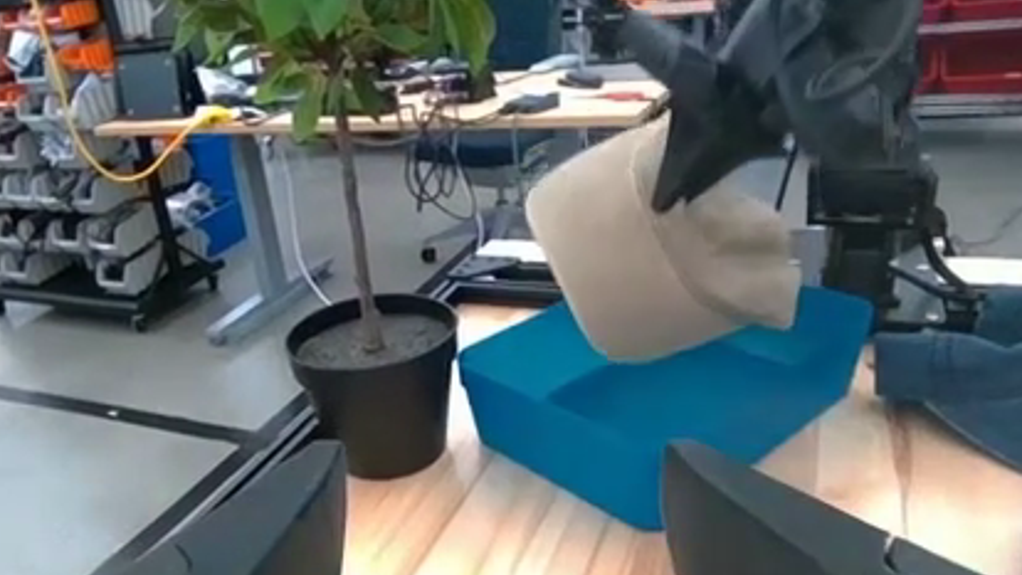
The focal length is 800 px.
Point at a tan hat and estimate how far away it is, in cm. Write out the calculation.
Position in the image: (665, 250)
Opposite edges: (567, 298), (761, 201)
Size in pixels = sqrt((761 - 567)^2 + (298 - 201)^2) = 217 px
Physical size: about 13.1 cm
Depth = focal length * physical size / size in pixels = 800 * 13.1 / 217 = 48.3 cm
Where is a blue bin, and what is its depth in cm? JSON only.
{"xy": [677, 396], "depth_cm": 61.8}
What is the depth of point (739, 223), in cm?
48.0
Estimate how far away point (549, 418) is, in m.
0.508
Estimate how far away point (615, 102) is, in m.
2.092
